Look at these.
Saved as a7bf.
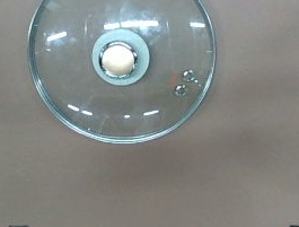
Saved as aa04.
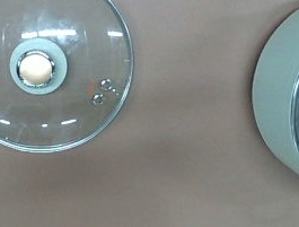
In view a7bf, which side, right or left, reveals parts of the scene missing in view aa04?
left

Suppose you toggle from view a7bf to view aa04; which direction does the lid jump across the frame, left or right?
left

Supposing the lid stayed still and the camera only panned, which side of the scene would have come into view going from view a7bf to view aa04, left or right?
right

